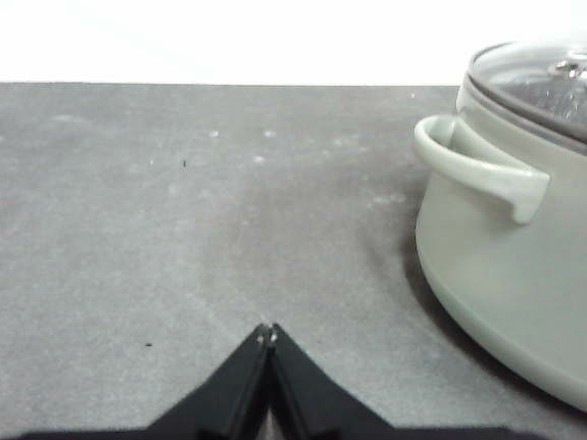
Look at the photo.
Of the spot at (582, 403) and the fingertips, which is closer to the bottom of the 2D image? the spot at (582, 403)
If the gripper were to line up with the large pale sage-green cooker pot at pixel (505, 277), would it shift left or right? right
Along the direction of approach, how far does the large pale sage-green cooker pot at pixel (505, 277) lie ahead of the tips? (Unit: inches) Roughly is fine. approx. 4 inches
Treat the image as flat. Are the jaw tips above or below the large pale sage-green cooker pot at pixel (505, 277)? below
